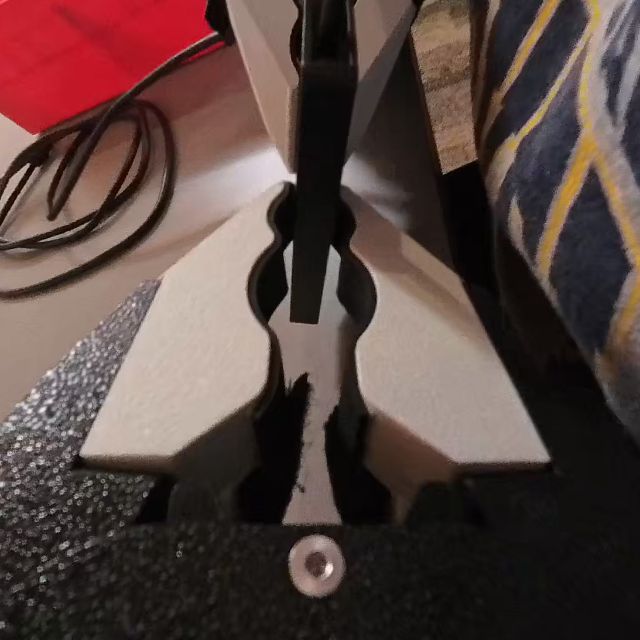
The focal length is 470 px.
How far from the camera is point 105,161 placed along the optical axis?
0.337 meters

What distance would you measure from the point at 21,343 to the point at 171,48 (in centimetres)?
24.0

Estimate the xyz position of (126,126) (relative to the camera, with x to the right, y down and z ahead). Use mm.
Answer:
(-153, -157, 348)

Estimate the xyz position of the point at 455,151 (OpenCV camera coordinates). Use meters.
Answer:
(0.259, -0.331, 0.855)

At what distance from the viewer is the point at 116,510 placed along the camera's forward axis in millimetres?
63

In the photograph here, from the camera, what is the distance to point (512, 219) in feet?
0.438

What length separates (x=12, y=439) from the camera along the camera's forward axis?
6.9cm

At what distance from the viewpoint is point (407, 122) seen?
217 millimetres

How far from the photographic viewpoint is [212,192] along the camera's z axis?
260 mm

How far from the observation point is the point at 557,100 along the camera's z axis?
101 millimetres

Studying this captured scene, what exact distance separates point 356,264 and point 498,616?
64 millimetres

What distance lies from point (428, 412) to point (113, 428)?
0.150ft

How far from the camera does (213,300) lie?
0.297 ft

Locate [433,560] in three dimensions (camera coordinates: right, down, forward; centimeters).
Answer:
(1.2, 2.4, 5.6)

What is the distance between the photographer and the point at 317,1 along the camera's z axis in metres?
0.099
